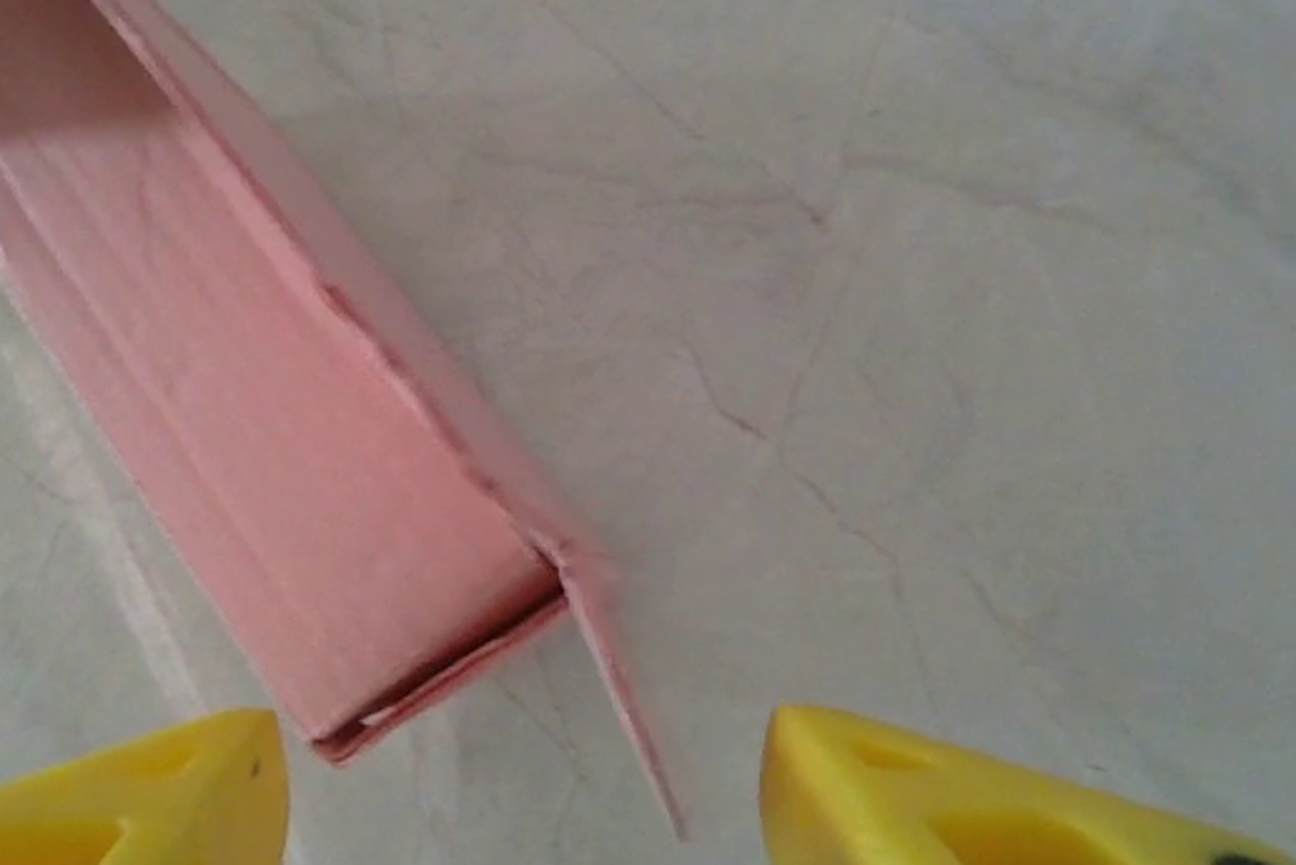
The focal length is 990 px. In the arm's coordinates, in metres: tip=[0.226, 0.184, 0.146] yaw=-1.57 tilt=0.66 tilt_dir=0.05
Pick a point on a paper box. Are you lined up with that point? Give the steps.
Paper box: pixel (221, 339)
Spot straight below the gripper: (546, 660)
Error right in the image ≈ -0.042 m
Error up in the image ≈ 0.050 m
Image right, in the arm's axes = (cos(yaw), sin(yaw)) = (cos(-1.57), sin(-1.57)) = (0.001, -1.000)
Image up, in the arm's axes = (-sin(yaw), cos(yaw)) = (1.000, 0.001)
Move = error right * image right + error up * image up = -0.042 * (0.001, -1.000) + 0.050 * (1.000, 0.001) = (0.050, 0.042) m
New position = tip + move = (0.226, 0.184) + (0.050, 0.042) = (0.276, 0.226) m
Distance to move = sqrt(0.050^2 + 0.042^2) = 0.065 m
Lined up (within 0.02 m)? 0.065 >= 0.02, so no
